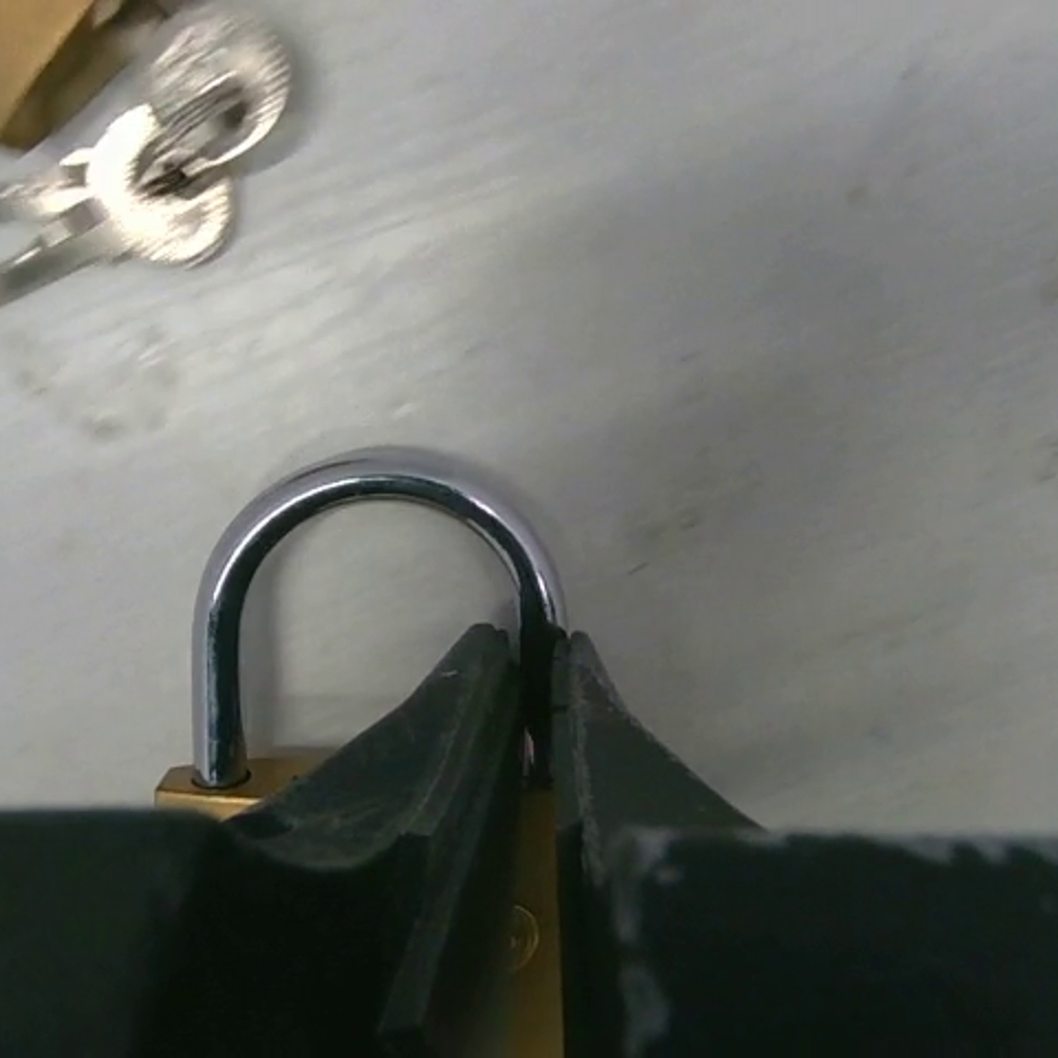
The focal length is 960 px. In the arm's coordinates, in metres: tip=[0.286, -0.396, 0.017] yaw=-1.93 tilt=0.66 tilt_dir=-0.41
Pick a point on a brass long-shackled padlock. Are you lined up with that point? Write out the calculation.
Brass long-shackled padlock: pixel (230, 781)
Going straight down, the gripper lands at: (533, 643)
Offset right in the image ≈ -0.048 m
Offset up in the image ≈ -0.021 m
Image right, in the arm's axes = (cos(yaw), sin(yaw)) = (cos(-1.93), sin(-1.93)) = (-0.352, -0.936)
Image up, in the arm's axes = (-sin(yaw), cos(yaw)) = (0.936, -0.352)
Move = offset right × image right + offset up × image up = -0.048 × (-0.352, -0.936) + (-0.021) × (0.936, -0.352) = (-0.003, 0.052) m
Target = tip + move = (0.286, -0.396) + (-0.003, 0.052) = (0.283, -0.344) m
Length of the move = √((-0.003)² + 0.052²) = 0.052 m
Lined up (within 0.02 m)? 0.052 ≥ 0.02, so no
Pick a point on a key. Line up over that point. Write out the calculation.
Key: pixel (164, 230)
Going straight down, the gripper lands at: (533, 643)
Offset right in the image ≈ -0.051 m
Offset up in the image ≈ 0.062 m
Image right, in the arm's axes = (cos(yaw), sin(yaw)) = (cos(-1.93), sin(-1.93)) = (-0.352, -0.936)
Image up, in the arm's axes = (-sin(yaw), cos(yaw)) = (0.936, -0.352)
Move = offset right × image right + offset up × image up = -0.051 × (-0.352, -0.936) + 0.062 × (0.936, -0.352) = (0.076, 0.026) m
Target = tip + move = (0.286, -0.396) + (0.076, 0.026) = (0.362, -0.370) m
Length of the move = √(0.076² + 0.026²) = 0.080 m
Lined up before moving (within 0.02 m)? 0.080 ≥ 0.02, so no
